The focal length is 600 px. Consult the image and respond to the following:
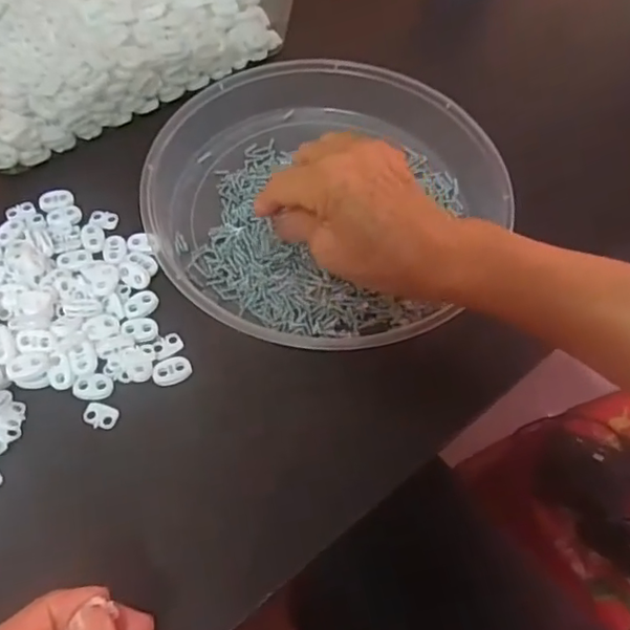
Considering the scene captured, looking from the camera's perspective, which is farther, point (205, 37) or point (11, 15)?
point (11, 15)

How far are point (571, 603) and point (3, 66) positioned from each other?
27.52 inches

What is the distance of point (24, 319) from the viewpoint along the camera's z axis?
346 millimetres

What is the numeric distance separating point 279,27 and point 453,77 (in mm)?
271

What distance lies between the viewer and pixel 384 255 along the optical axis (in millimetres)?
298

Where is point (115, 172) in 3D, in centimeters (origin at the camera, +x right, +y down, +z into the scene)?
(-14.4, -10.3, 42.8)

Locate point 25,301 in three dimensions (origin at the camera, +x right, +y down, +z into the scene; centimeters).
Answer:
(-17.3, -0.8, 35.3)

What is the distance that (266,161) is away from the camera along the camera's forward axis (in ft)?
1.43

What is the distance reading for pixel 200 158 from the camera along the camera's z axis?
434mm

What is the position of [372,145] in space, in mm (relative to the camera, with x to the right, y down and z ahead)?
(30, -88, 311)

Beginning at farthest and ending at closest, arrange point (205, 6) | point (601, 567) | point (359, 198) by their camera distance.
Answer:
point (601, 567) → point (205, 6) → point (359, 198)

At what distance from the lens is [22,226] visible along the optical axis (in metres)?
0.39

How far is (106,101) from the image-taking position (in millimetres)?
417

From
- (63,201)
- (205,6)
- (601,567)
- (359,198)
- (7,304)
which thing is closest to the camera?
(359,198)

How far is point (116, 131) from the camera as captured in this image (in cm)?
44.5

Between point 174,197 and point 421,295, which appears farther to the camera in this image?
point 174,197

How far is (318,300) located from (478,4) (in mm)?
453

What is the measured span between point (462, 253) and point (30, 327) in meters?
0.24

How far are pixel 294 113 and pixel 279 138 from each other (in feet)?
0.11

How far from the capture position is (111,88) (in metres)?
0.41

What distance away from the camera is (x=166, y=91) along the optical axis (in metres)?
0.45

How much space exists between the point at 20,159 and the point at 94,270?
112mm

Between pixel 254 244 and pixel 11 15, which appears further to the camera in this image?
pixel 11 15
